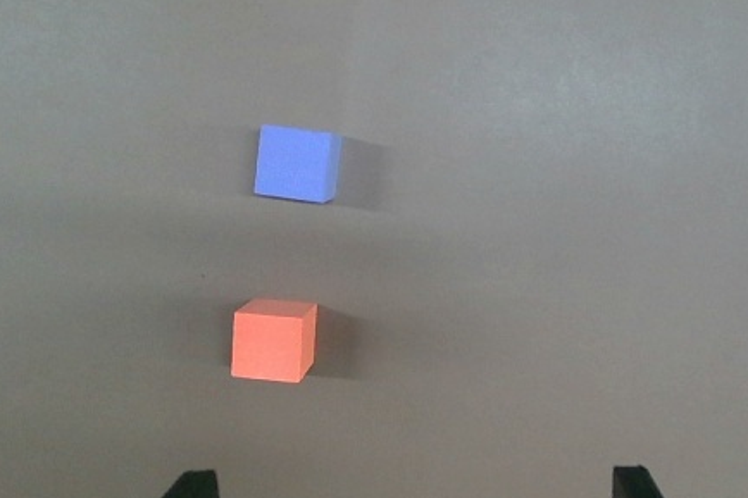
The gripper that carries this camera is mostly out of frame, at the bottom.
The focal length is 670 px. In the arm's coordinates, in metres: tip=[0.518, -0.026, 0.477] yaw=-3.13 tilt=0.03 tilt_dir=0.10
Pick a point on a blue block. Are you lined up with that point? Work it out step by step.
Blue block: at (297, 157)
Spot straight below the gripper: (457, 240)
Offset right in the image ≈ -0.135 m
Offset up in the image ≈ 0.081 m
Image right, in the arm's axes = (cos(yaw), sin(yaw)) = (cos(-3.13), sin(-3.13)) = (-1.000, -0.012)
Image up, in the arm's axes = (-sin(yaw), cos(yaw)) = (0.012, -1.000)
Move = offset right · image right + offset up · image up = -0.135 · (-1.000, -0.012) + 0.081 · (0.012, -1.000) = (0.136, -0.079) m
Goal = tip + move = (0.518, -0.026) + (0.136, -0.079) = (0.654, -0.105) m
Length of the move = √(0.136² + (-0.079)²) = 0.157 m
Lined up (within 0.02 m)? 0.157 ≥ 0.02, so no
